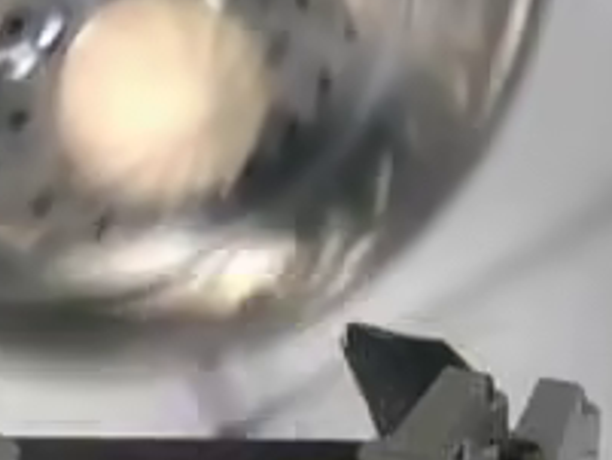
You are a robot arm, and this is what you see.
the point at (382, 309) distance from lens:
24 inches
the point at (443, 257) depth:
25 inches
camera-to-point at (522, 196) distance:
26 inches
